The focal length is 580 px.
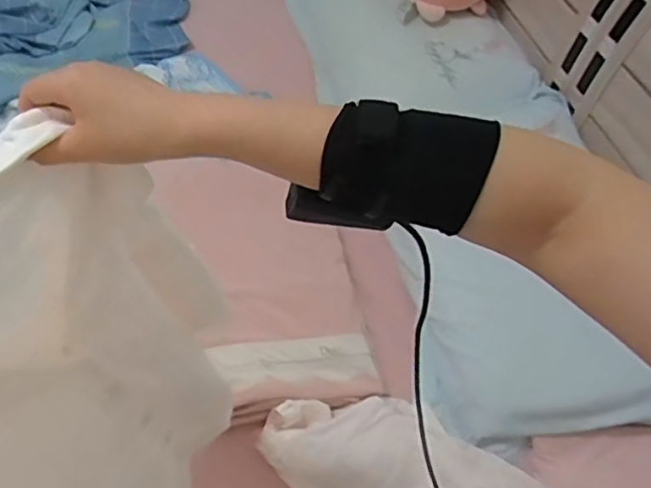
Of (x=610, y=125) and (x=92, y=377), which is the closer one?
(x=92, y=377)

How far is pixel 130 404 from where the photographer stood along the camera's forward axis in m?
0.519

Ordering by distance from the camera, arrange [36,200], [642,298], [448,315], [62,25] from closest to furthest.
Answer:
[642,298], [36,200], [448,315], [62,25]

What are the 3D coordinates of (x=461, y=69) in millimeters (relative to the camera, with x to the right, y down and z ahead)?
(296, -389, 1324)

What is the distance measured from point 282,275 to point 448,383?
35.1 centimetres

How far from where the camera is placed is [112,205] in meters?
0.402

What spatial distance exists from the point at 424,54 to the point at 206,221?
25.78 inches

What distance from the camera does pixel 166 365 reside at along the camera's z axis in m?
0.556

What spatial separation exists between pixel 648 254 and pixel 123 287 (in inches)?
13.55

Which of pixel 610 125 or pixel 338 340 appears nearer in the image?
pixel 338 340

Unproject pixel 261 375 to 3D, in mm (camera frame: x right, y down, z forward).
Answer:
(-106, 210, 950)

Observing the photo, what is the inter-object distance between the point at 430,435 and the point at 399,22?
0.943 meters

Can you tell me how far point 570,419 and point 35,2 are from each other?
1.637m

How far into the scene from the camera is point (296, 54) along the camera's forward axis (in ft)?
6.357

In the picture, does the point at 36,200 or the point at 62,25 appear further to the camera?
the point at 62,25

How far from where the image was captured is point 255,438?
943 millimetres

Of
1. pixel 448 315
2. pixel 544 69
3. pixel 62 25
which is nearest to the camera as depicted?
pixel 448 315

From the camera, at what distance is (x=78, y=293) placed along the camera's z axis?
0.417 m

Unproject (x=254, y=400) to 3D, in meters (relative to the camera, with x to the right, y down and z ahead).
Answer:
(-0.116, 0.245, 0.931)

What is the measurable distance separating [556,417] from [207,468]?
52.3 cm

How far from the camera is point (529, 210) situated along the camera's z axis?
0.322m

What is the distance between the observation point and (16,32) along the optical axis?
1.439 metres

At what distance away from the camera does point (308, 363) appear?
98.5 centimetres
